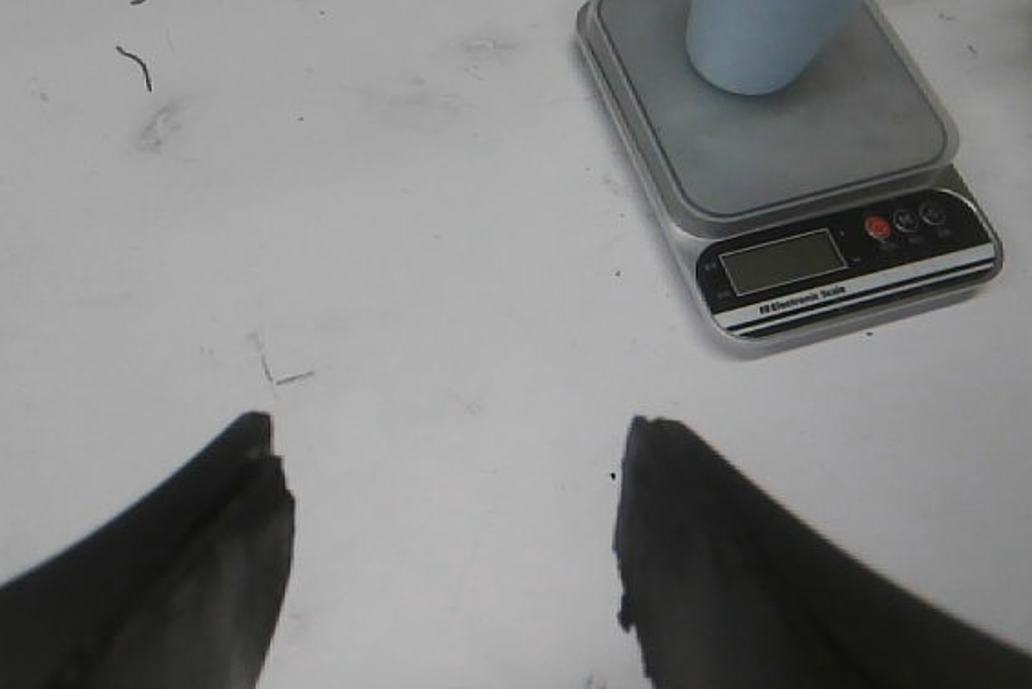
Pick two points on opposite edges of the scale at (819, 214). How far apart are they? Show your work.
Actual span ≈ 14.5 cm
Edge pixels: (651, 200), (920, 77)
Span in the image = √((920 - 651)² + (200 - 77)²) = 296 px
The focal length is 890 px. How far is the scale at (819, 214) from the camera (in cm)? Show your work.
Distance = focal length · actual span / span in the image = 890 · 14.5 / 296 = 43.6 cm
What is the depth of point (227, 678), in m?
0.10
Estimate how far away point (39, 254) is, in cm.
41.2
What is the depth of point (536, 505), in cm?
37.1
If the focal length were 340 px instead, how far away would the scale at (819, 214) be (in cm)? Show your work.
Distance = focal length · actual span / span in the image = 340 · 14.5 / 296 = 16.7 cm
